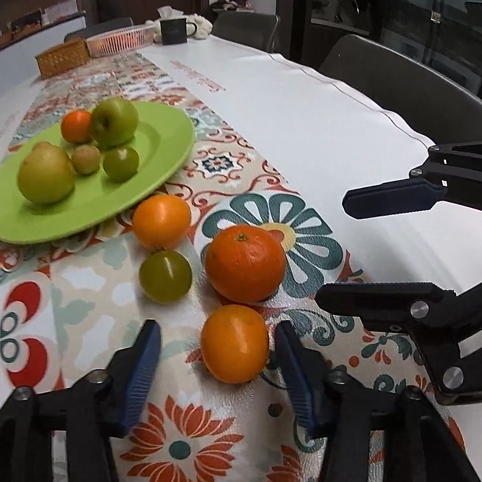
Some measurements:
(1) Turn this picture through a full turn: is the green apple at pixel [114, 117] then on the right or left of it?
Solution: left
(2) In a depth image where larger numbers mean farther from the camera, which would have the larger value, the green apple or the black mug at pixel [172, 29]?
Solution: the black mug
(3) If a depth image from this camera shows near things brighter, would the green apple appear brighter than the green tomato at pixel [165, 271]?
Solution: no
(4) If the rule is 'grab the black mug unless it is closer to the camera than the green tomato at pixel [165, 271]', should the black mug be grabbed?
Solution: yes
(5) Scanning the photo bottom row first and moving up, which gets encountered later, the black mug or the green apple?
Solution: the black mug
